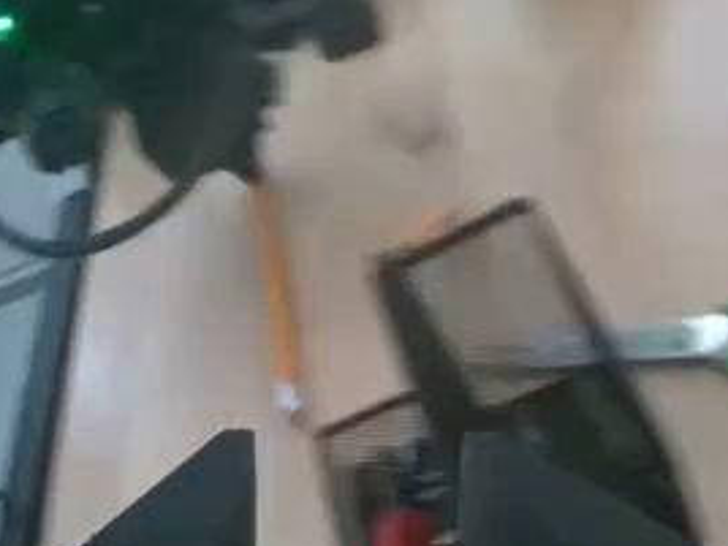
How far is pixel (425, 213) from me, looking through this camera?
43.2 centimetres
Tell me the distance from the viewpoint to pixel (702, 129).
39.3 centimetres
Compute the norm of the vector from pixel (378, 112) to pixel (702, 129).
17.6 centimetres
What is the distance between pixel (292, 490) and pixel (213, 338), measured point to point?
10.9 centimetres
